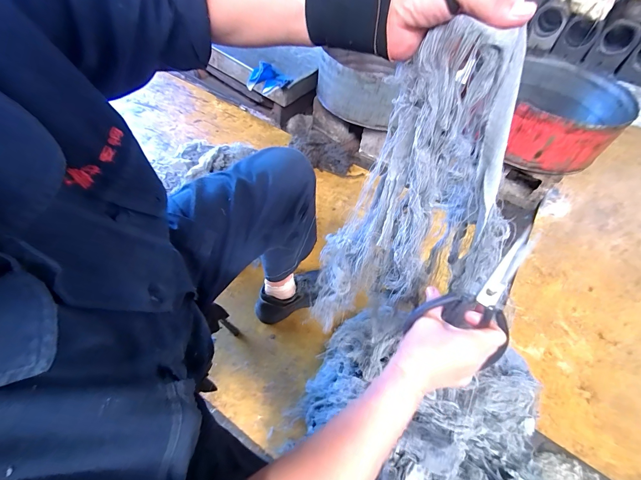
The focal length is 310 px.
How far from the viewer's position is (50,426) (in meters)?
0.16

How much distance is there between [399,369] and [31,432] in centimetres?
28.1

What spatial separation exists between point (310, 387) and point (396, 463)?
0.26 metres

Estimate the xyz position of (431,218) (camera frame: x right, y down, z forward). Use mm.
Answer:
(136, -26, 374)

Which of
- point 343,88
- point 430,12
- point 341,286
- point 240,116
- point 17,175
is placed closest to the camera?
point 17,175

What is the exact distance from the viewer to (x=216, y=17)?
0.31 m

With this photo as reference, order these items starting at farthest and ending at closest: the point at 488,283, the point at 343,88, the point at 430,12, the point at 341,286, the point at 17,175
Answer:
the point at 343,88
the point at 341,286
the point at 488,283
the point at 430,12
the point at 17,175

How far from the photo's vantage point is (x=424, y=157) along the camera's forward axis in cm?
32.2

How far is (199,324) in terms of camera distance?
0.43m

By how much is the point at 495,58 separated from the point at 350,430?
34.5 cm

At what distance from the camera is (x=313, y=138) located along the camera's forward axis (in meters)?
1.42

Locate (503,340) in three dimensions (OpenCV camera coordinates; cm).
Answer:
(20.1, 11.1, 33.5)

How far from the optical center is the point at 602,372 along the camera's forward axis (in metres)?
0.87

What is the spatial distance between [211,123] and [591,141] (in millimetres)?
1467

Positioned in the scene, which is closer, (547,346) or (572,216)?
(547,346)

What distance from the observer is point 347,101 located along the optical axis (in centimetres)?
117.5

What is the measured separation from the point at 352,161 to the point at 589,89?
0.96m

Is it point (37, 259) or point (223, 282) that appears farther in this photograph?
point (223, 282)

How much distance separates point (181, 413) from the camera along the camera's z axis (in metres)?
0.23

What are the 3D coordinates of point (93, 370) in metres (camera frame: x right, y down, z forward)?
(-0.149, 0.086, 0.200)

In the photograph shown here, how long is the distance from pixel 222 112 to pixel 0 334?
1.53m

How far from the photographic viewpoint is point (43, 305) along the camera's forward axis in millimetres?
159

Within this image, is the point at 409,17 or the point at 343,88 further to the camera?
the point at 343,88
